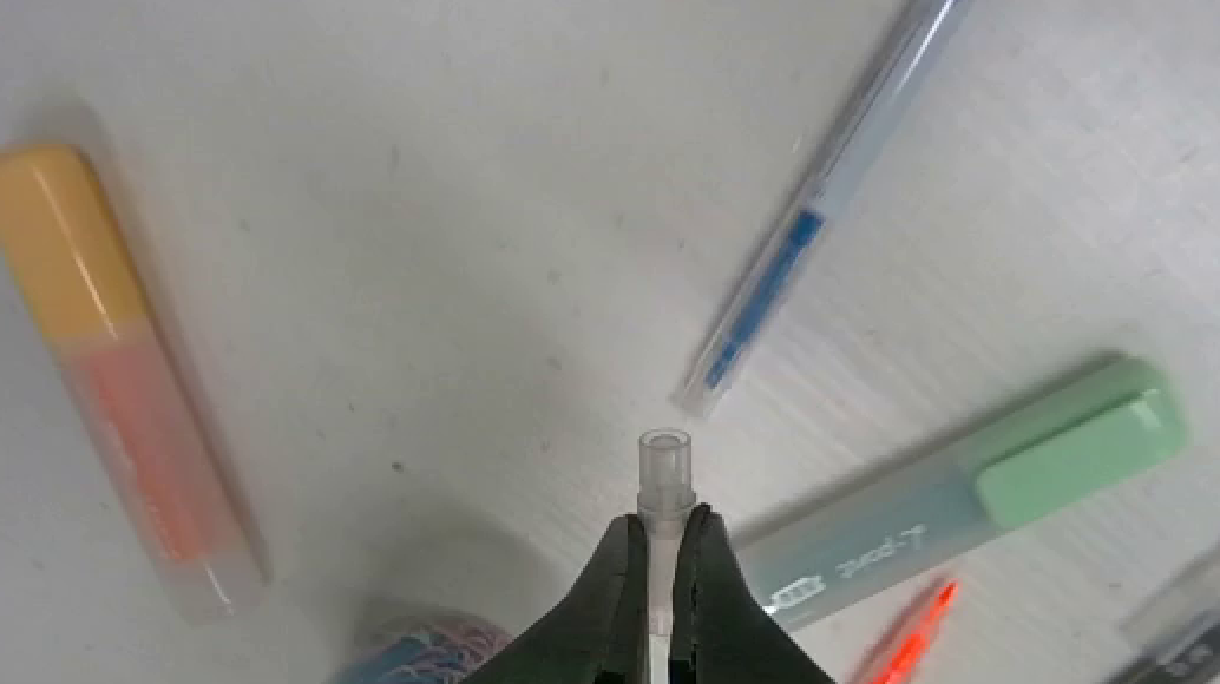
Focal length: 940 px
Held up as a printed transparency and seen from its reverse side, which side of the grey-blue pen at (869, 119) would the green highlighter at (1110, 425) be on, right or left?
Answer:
left
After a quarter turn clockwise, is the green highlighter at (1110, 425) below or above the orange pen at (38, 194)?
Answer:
below
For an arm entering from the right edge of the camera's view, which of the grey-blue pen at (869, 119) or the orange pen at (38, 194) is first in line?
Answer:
the grey-blue pen
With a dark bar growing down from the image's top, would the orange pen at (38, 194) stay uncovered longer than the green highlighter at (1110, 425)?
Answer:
no
